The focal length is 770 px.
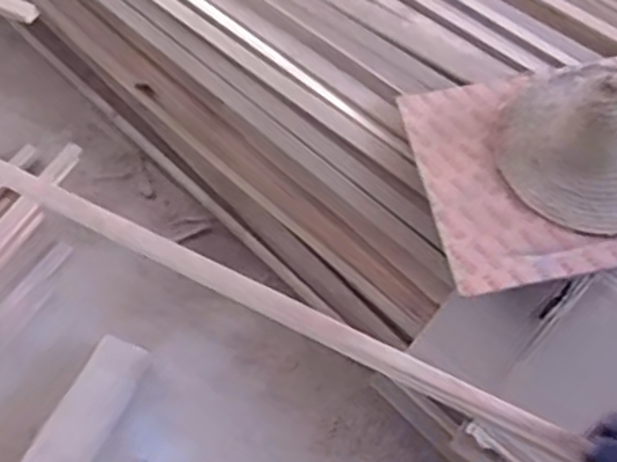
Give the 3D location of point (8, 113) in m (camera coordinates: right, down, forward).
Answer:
(-0.772, -0.305, 2.009)

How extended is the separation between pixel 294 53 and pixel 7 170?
3.210 feet

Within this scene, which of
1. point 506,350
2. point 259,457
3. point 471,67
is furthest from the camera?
point 471,67

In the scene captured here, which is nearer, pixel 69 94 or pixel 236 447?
pixel 236 447

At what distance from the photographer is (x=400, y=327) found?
156.3cm

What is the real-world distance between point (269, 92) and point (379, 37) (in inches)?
11.16

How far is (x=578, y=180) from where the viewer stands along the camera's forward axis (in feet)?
4.699

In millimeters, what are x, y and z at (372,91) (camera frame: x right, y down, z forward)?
(139, -305, 1668)

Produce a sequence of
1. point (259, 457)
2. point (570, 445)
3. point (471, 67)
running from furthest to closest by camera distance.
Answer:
point (471, 67)
point (259, 457)
point (570, 445)

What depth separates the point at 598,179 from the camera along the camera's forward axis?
142.5 centimetres

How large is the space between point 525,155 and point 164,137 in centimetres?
88.6

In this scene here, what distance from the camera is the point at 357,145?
5.205 feet

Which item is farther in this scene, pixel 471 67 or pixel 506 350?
pixel 471 67

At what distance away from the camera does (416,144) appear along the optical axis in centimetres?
154.1

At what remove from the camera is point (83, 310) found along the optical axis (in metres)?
1.663

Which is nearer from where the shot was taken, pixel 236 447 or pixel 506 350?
pixel 506 350

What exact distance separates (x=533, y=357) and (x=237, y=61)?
0.916m

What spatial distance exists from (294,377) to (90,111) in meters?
1.006

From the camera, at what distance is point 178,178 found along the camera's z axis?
1920 mm

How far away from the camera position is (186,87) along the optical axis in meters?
1.820

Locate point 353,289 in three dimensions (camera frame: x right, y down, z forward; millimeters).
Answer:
(94, 122, 1603)

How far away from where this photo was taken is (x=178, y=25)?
183.0cm

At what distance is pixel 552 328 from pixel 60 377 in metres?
1.046
